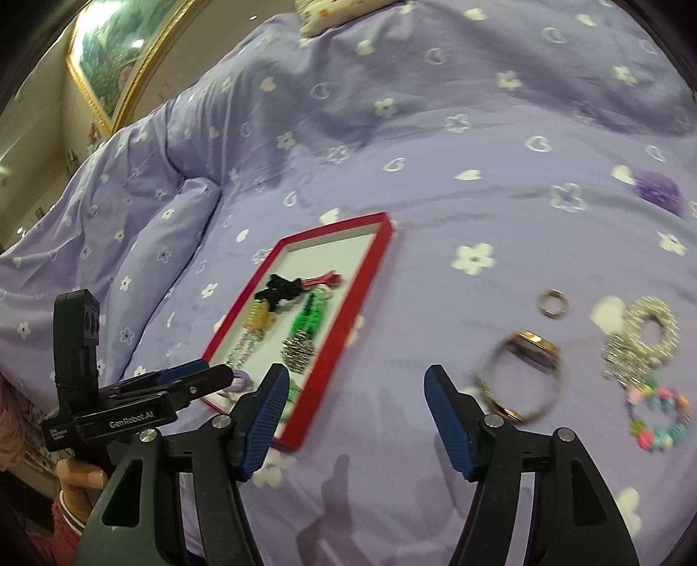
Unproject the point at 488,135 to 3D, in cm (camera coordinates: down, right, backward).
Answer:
(-26.2, 21.6, -33.3)

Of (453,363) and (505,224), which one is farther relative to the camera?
(505,224)

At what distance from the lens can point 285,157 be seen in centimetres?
53.5

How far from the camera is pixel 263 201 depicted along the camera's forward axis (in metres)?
0.587

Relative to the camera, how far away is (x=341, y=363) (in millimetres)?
235

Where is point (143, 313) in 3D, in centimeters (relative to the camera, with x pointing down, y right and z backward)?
(3.9, -55.4, -54.7)

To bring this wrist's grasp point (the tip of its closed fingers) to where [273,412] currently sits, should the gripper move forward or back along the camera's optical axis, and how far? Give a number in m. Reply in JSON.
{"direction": "back", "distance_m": 0.041}

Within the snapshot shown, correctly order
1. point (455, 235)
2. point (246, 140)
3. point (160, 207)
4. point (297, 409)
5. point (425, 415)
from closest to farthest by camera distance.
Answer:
point (425, 415)
point (297, 409)
point (455, 235)
point (246, 140)
point (160, 207)

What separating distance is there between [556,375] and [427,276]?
0.508 ft

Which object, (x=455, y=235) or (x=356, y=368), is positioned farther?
(x=455, y=235)

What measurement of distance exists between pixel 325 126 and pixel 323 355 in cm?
47.5

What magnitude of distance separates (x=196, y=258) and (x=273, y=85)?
1.621 feet

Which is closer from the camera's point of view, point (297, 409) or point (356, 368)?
point (297, 409)

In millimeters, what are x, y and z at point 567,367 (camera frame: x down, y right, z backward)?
(48, 150, -139)

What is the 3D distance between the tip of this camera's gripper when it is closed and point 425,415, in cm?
7.8

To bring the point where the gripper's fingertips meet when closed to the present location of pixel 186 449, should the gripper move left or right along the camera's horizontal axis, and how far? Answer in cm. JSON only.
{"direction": "left", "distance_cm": 5.1}

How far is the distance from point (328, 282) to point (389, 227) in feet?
0.334

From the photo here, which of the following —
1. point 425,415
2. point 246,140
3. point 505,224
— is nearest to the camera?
point 425,415

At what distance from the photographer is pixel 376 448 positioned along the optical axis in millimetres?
167

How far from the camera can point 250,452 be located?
6.4cm

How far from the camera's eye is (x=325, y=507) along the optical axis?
13.5 centimetres

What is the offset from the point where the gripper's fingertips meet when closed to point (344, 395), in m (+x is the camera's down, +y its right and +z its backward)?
(0.043, -0.009, -0.081)

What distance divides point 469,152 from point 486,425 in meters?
0.396

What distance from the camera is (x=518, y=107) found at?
0.302 metres

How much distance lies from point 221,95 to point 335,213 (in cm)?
48.6

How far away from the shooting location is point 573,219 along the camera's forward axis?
0.200 meters

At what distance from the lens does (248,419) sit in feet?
0.244
